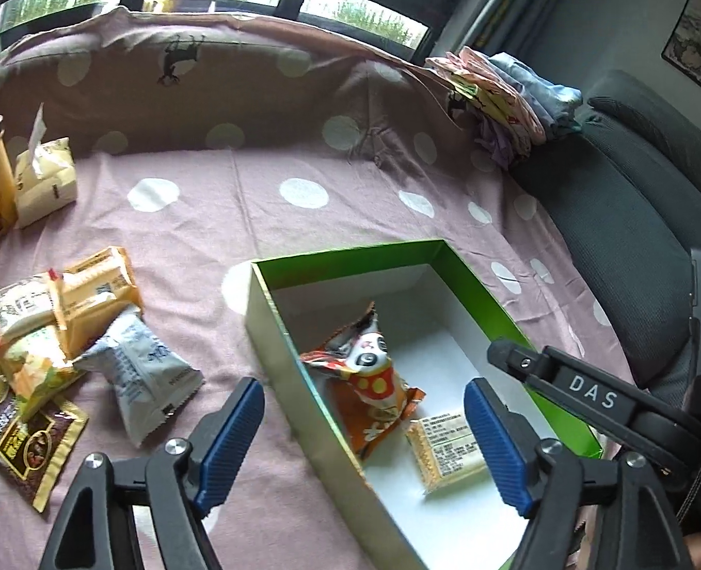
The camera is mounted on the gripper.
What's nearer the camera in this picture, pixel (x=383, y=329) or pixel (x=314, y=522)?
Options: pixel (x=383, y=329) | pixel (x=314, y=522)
pixel (x=314, y=522)
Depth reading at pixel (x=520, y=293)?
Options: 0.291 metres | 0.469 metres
0.469 metres
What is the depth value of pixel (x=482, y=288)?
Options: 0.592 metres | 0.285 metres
0.285 metres
